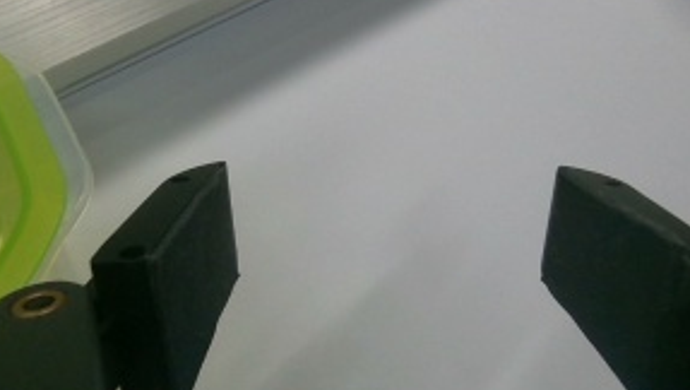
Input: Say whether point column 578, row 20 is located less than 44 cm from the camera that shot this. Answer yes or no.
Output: yes
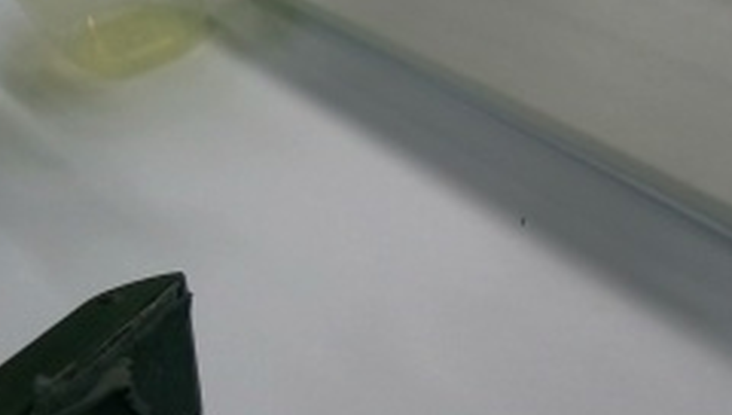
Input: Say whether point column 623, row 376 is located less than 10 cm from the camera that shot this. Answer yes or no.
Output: no
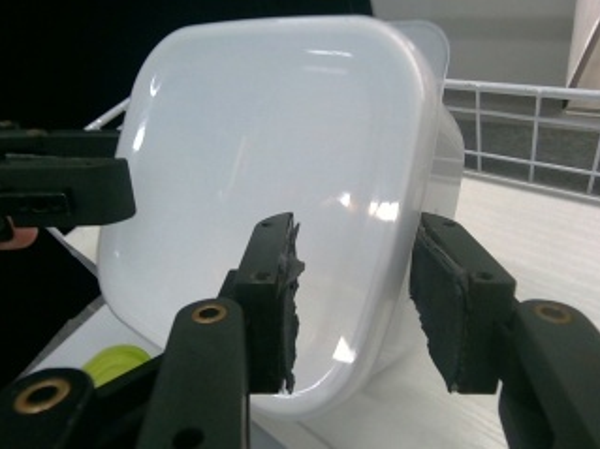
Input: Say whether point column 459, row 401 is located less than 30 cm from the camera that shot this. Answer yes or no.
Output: yes
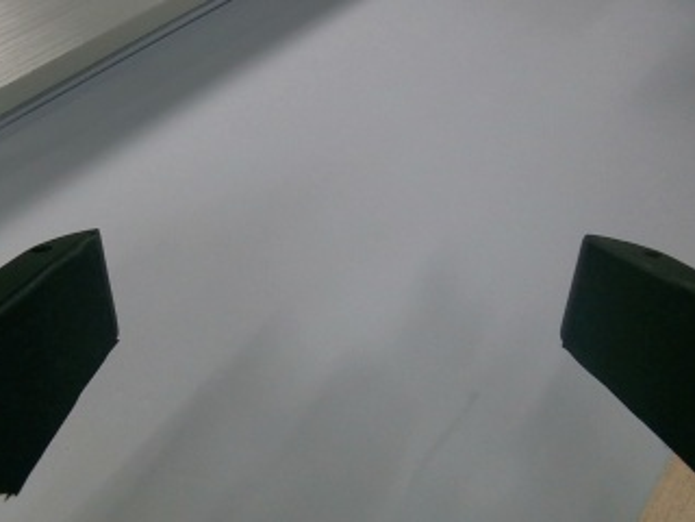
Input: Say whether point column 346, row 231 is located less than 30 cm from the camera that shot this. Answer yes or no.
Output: yes
